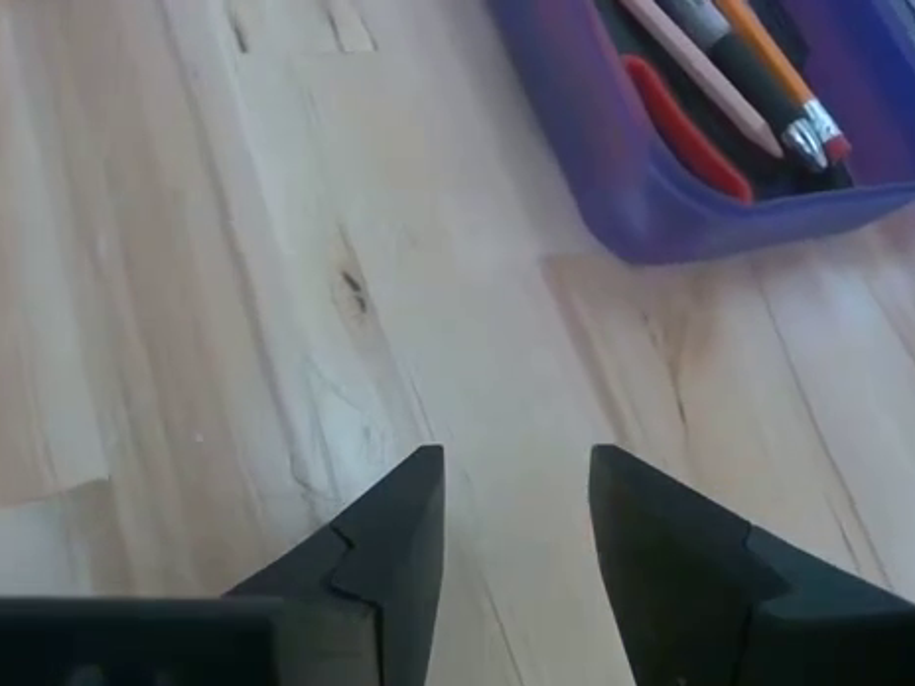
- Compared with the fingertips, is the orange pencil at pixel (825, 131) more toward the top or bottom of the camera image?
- Top.
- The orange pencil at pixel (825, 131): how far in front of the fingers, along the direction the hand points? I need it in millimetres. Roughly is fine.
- Approx. 112 millimetres.
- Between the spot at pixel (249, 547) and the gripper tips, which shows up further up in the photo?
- The gripper tips.
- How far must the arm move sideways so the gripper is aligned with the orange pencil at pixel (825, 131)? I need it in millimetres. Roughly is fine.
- 101 millimetres right.
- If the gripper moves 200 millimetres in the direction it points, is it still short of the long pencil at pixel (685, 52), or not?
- No.
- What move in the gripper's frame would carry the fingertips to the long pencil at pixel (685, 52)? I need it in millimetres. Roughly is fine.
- 60 millimetres right, 75 millimetres up, 126 millimetres forward.
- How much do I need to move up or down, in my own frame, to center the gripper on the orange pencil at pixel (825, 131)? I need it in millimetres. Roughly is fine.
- 52 millimetres up.
